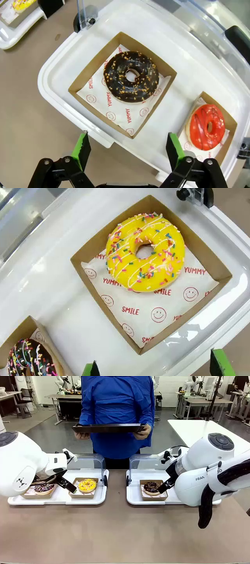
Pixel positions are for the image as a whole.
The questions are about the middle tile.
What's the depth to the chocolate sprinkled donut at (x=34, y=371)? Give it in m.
0.222
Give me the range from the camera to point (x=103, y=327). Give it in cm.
25.1
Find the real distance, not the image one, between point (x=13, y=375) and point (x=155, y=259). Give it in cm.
24.1
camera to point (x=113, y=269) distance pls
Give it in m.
0.229
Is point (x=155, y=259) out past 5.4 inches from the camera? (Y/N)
Y.
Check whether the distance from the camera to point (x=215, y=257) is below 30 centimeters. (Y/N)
Y.
